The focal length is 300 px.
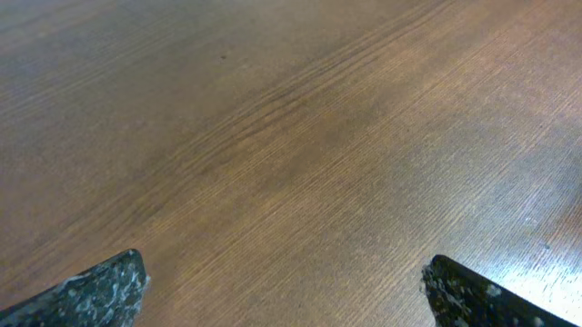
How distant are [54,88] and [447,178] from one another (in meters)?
0.403

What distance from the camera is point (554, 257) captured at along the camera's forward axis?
0.770 feet

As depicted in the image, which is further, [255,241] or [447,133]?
[447,133]

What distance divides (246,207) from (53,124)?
21.1cm

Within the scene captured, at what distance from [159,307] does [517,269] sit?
0.275 m

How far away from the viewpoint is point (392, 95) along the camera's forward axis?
0.309 meters

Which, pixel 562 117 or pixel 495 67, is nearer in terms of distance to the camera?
pixel 562 117

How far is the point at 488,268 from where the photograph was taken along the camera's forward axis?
0.753 feet

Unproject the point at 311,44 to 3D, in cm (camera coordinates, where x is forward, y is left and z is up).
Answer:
(34.4, -2.3, 14.0)

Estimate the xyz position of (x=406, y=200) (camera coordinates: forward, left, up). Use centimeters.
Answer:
(25.5, -9.9, -3.1)

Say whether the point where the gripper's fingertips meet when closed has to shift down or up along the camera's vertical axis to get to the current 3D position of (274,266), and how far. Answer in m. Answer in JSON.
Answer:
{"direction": "down", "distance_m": 0.045}

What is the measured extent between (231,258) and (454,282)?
0.586 feet

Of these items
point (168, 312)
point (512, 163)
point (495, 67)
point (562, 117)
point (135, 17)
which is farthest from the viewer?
point (135, 17)

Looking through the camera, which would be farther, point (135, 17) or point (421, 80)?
point (135, 17)

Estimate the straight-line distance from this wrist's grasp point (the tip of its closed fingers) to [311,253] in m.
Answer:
0.143

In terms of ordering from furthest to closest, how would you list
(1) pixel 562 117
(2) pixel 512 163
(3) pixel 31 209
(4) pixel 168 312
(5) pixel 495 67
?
(5) pixel 495 67, (1) pixel 562 117, (2) pixel 512 163, (3) pixel 31 209, (4) pixel 168 312

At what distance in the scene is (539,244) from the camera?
239 mm

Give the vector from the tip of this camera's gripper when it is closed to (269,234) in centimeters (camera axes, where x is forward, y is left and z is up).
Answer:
(14.3, 1.7, -2.3)

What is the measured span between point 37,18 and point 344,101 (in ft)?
1.259

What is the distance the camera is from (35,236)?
9.21 inches

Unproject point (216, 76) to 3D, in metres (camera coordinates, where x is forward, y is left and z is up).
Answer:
(0.317, 0.081, 0.094)

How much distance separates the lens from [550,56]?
1.121 ft

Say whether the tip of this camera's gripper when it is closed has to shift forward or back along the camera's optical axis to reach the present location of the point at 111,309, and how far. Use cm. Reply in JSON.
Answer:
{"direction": "back", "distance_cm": 1.7}

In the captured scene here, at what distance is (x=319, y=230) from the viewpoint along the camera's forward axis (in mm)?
241

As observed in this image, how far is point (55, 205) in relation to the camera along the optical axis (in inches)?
9.68

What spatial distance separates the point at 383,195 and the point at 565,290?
0.150 m

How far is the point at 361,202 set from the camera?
253 mm
